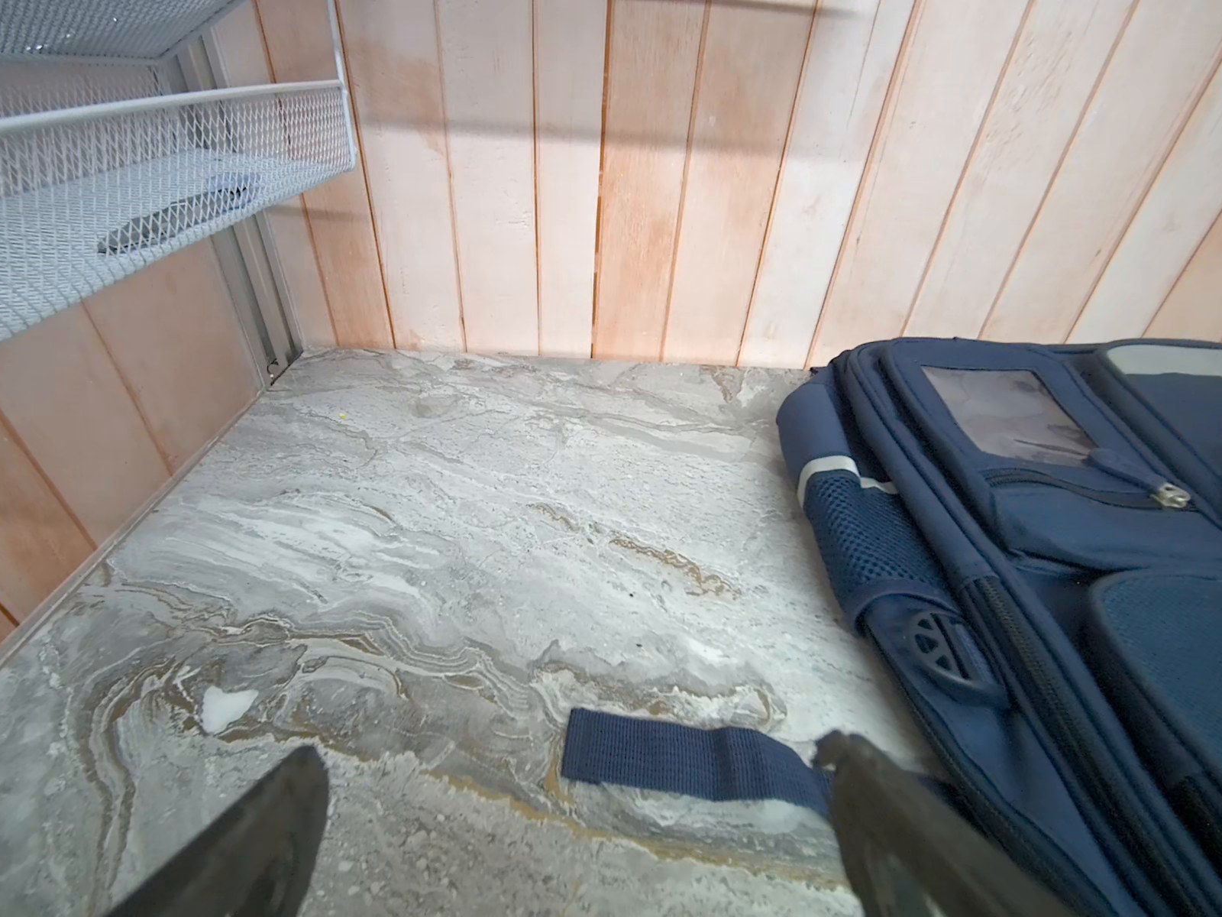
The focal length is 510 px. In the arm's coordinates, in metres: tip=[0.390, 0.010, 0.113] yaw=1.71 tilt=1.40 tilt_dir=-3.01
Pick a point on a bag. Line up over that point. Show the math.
Bag: at (1043, 501)
Where the gripper would land: below the image
Error right in the image ~ 0.213 m
Error up in the image ~ 0.129 m
Image right, in the arm's axes = (cos(yaw), sin(yaw)) = (cos(1.71), sin(1.71)) = (-0.139, 0.990)
Image up, in the arm's axes = (-sin(yaw), cos(yaw)) = (-0.990, -0.139)
Move = error right * image right + error up * image up = 0.213 * (-0.139, 0.990) + 0.129 * (-0.990, -0.139) = (-0.157, 0.193) m
New position = tip + move = (0.390, 0.010) + (-0.157, 0.193) = (0.233, 0.203) m
Distance to move = sqrt((-0.157)**2 + 0.193**2) = 0.249 m
Lined up already (within 0.02 m)? 0.249 >= 0.02, so no
